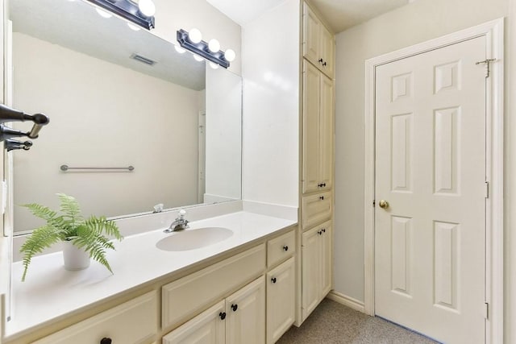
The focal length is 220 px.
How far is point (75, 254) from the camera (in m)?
0.797
